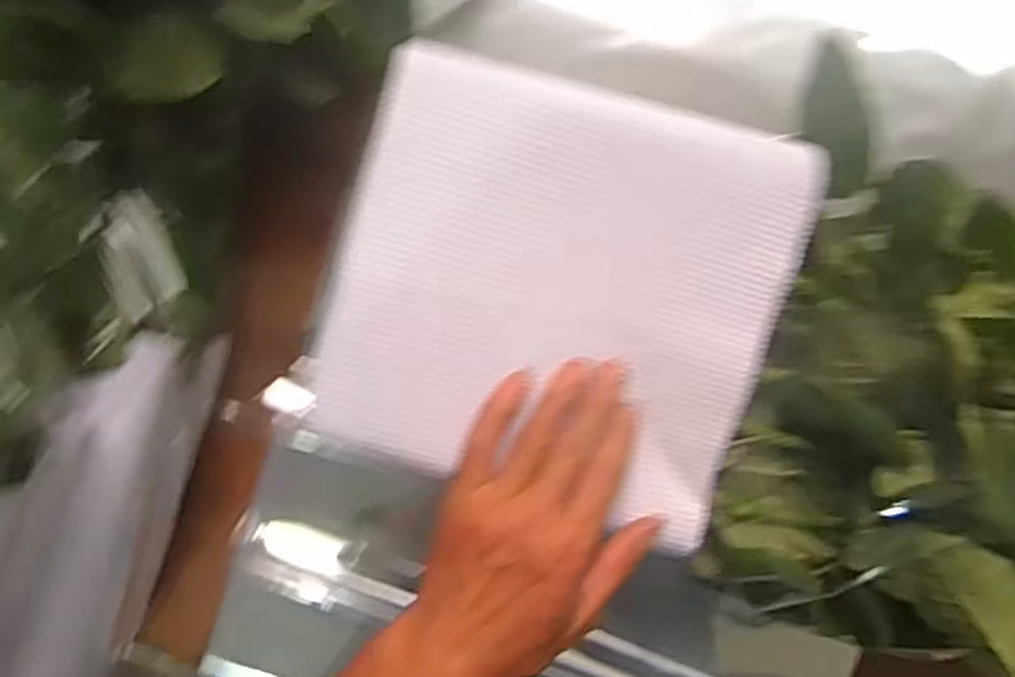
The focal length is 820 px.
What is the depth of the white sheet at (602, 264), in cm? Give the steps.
Opposite edges: (343, 231), (764, 354)
Actual size ≈ 21.0 cm
Size in the image = sqrt((764 - 343)^2 + (354 - 231)^2) = 439 px
Depth = focal length * actual size / size in the image = 820 * 21.0 / 439 = 39.2 cm
